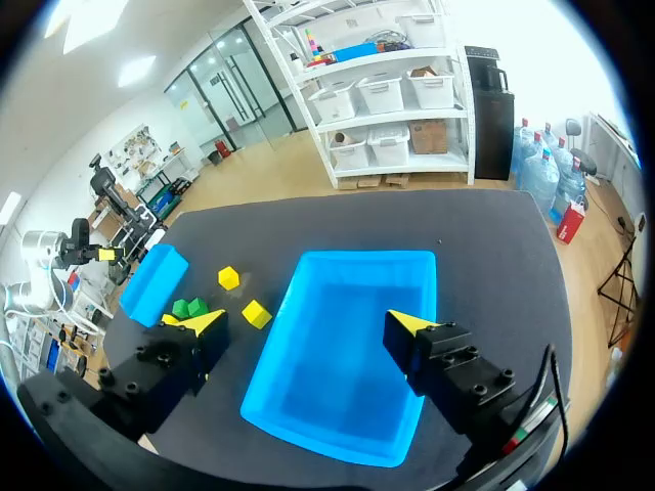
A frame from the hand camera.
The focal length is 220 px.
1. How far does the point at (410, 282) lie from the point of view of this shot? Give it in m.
approx. 0.252 m
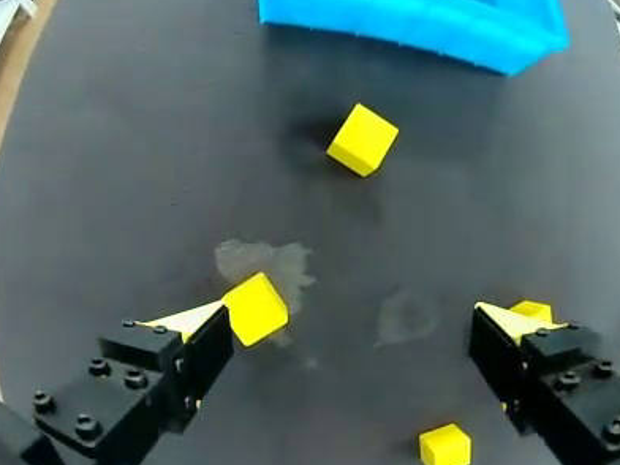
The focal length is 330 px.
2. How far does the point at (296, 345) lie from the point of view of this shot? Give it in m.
approx. 0.213 m
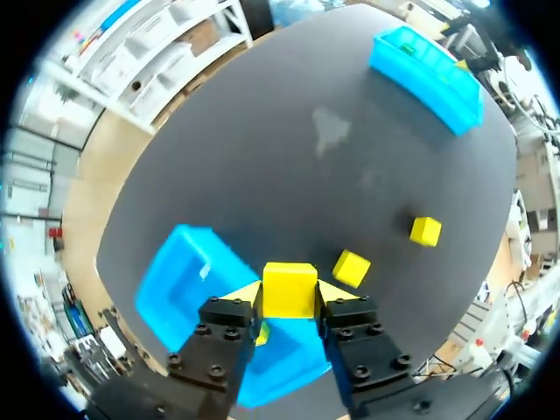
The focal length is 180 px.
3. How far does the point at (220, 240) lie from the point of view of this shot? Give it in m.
approx. 0.230 m
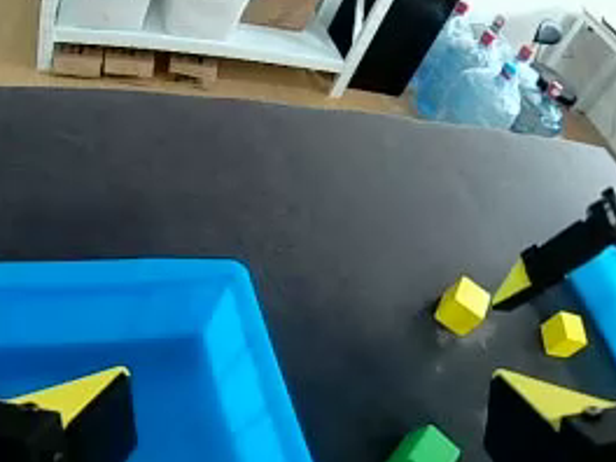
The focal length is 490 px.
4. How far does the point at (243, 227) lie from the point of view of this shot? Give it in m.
approx. 0.366 m
